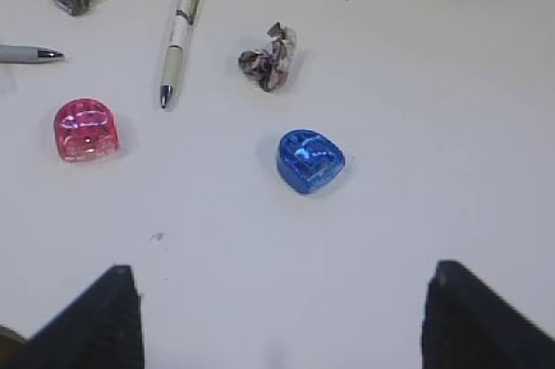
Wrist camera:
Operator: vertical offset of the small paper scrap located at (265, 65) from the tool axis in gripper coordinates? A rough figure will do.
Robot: 5 cm down
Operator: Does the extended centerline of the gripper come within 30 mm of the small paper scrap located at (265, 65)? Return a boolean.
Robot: False
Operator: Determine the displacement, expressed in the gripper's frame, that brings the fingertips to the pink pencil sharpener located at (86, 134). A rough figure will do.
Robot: 12 cm left, 8 cm down, 26 cm forward
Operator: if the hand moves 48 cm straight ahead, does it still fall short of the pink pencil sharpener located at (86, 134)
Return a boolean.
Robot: False
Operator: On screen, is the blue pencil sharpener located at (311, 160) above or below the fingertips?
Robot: Above
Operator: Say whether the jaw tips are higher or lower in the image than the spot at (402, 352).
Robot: Higher
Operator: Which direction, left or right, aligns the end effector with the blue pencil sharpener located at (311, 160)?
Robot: Right
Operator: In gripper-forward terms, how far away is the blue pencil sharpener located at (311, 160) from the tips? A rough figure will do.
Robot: 25 cm
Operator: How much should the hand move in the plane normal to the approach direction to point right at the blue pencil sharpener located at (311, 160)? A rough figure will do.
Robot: 2 cm right, 9 cm down
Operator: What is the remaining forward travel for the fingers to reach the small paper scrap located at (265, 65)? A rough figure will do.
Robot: 32 cm
